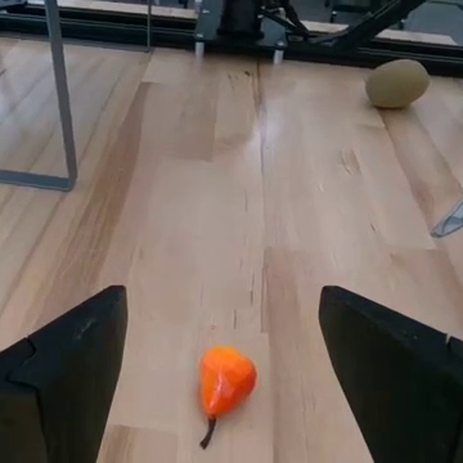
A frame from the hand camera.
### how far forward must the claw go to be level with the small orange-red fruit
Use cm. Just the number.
7.2

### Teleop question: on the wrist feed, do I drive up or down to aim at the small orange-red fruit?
down

